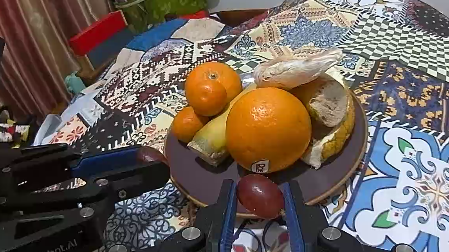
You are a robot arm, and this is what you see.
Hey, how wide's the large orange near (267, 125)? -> 6.2 cm
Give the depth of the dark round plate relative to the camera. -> 19.9 cm
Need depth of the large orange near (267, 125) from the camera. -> 16.2 cm
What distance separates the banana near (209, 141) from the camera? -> 19.7 cm
